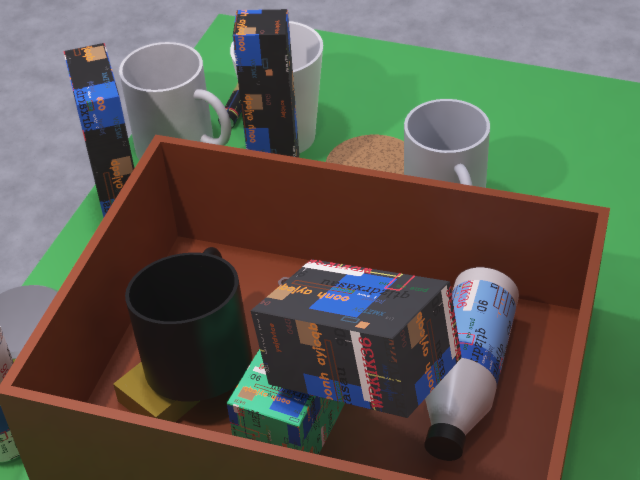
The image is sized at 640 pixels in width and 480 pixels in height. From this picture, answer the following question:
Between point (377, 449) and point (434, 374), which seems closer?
point (434, 374)

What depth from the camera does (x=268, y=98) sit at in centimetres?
106.6

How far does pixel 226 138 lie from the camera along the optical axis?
3.811 ft

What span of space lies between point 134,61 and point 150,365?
1.239 feet

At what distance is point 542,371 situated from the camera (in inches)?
38.64

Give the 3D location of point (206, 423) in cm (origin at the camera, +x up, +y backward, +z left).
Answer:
(-15.0, -96.0, 9.3)

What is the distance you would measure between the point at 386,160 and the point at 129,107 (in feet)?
0.86

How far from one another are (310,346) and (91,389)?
25.0cm

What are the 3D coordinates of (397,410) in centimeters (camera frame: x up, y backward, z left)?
(-11.7, -80.6, -5.3)

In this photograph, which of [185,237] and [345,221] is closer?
[345,221]

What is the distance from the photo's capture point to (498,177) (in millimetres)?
1163

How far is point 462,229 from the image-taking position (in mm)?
1004

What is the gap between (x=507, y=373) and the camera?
982 millimetres

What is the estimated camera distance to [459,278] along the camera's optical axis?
3.288ft

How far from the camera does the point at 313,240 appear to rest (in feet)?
3.50

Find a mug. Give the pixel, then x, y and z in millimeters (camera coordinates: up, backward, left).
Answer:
[170,104], at (131, -1135, 145)

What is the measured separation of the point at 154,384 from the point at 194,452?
0.13m

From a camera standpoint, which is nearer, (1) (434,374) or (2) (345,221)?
(1) (434,374)
